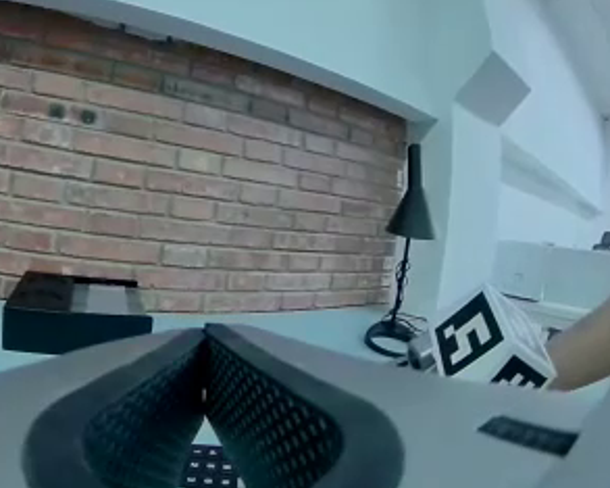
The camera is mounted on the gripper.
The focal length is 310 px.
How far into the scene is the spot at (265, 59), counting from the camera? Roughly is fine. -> 676 millimetres.
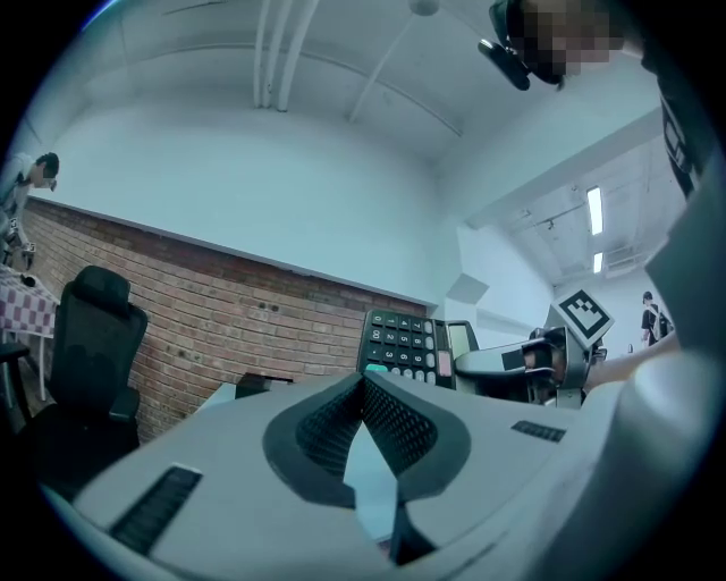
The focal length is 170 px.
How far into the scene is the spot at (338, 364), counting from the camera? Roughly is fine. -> 934 millimetres.
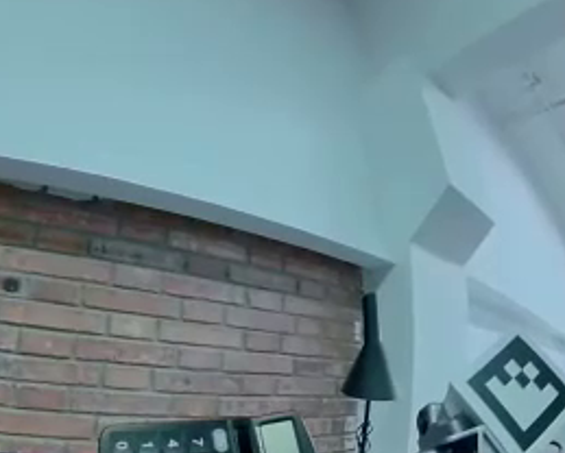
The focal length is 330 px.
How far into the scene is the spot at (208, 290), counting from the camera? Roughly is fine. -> 798 millimetres.
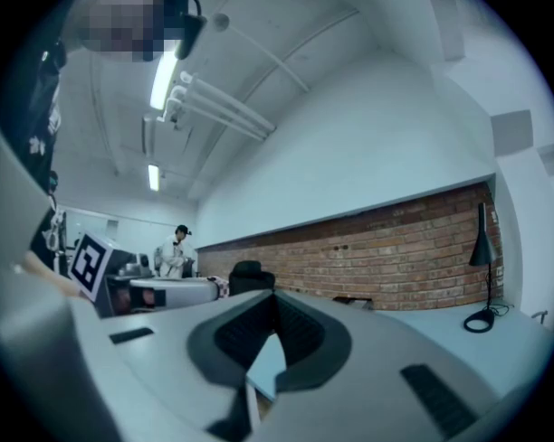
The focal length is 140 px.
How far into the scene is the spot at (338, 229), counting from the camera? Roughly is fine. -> 971 millimetres.
